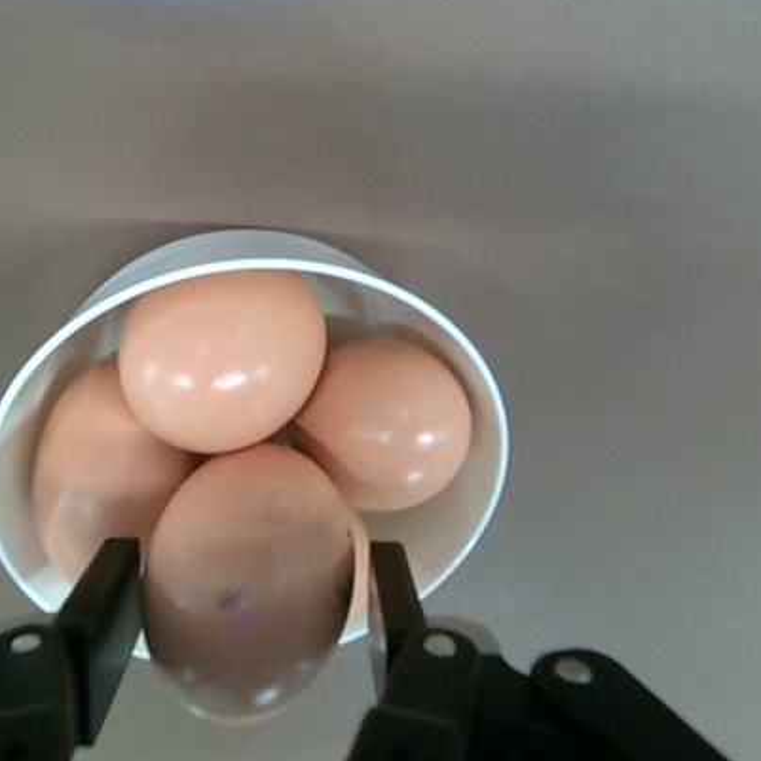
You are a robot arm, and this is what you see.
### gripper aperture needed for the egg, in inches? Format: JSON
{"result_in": 1.5}

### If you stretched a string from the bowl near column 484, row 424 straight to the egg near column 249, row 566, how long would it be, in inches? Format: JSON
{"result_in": 2.7}

